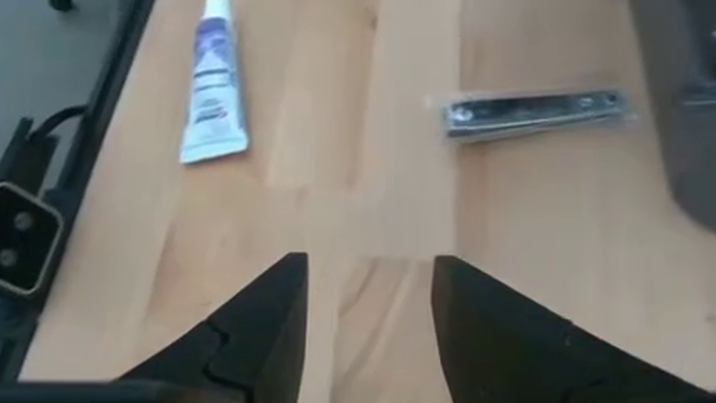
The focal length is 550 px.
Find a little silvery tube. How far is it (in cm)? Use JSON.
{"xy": [535, 113], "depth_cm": 24.4}
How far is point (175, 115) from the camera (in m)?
0.300
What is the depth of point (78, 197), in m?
0.286
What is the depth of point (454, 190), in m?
0.243
